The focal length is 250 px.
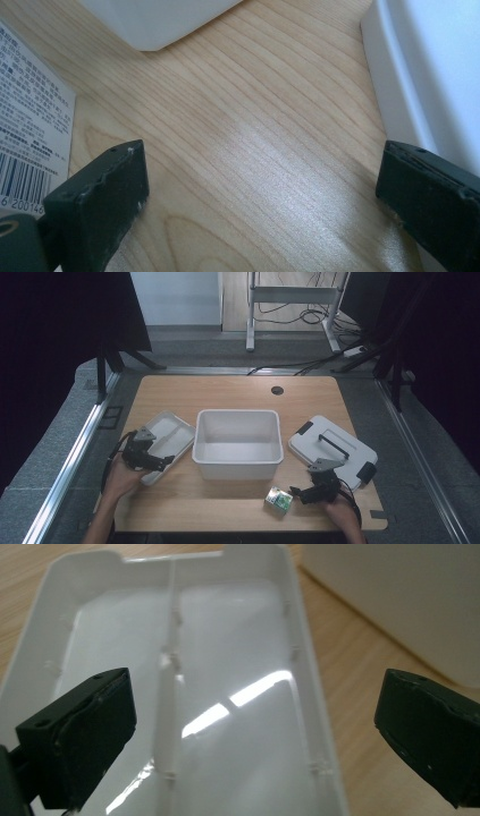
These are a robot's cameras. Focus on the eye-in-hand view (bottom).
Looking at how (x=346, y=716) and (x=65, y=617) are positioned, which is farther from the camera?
(x=65, y=617)

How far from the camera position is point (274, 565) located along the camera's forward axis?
200 mm

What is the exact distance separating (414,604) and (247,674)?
0.359 ft

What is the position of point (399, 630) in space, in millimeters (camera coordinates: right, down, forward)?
(108, -33, 164)

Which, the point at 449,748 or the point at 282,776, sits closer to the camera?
the point at 449,748

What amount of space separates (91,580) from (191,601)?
3.23 inches

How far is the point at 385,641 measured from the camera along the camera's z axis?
0.172 meters

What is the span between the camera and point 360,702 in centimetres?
15.5

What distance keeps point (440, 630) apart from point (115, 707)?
0.570ft

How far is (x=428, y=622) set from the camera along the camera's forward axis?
0.478 feet

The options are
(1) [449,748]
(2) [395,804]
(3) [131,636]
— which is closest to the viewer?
(1) [449,748]

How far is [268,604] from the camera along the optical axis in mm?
189

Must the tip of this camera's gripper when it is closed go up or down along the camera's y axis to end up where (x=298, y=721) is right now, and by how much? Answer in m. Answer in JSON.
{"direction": "down", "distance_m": 0.023}

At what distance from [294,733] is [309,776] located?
25 mm

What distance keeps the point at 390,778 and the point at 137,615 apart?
7.90 inches

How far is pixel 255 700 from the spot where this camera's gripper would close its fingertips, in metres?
0.048

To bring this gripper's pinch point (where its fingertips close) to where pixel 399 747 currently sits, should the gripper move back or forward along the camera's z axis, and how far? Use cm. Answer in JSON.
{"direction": "back", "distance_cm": 3.7}

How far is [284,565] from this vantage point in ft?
0.636

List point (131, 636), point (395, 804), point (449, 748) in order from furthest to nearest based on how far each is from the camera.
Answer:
1. point (131, 636)
2. point (395, 804)
3. point (449, 748)

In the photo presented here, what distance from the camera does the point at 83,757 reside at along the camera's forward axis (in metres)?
0.061

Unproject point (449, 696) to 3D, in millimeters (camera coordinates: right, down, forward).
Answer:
(53, 4, 62)

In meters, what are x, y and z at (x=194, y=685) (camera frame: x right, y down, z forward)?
(-0.031, 0.003, 0.163)

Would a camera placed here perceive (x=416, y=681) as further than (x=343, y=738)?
No

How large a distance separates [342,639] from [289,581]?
0.061 meters

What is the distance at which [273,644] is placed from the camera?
0.174 meters

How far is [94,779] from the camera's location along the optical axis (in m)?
0.065

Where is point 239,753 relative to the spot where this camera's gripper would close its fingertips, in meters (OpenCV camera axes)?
(-0.010, 0.041, 0.033)
